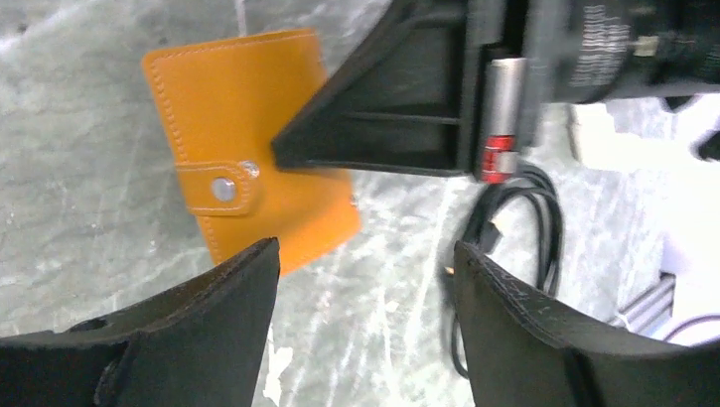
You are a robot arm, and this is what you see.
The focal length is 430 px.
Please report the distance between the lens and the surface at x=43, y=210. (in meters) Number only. 0.166
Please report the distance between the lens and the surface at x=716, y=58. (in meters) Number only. 0.156
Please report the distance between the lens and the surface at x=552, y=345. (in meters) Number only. 0.063
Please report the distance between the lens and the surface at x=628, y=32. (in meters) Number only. 0.149
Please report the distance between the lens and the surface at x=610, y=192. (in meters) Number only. 0.460
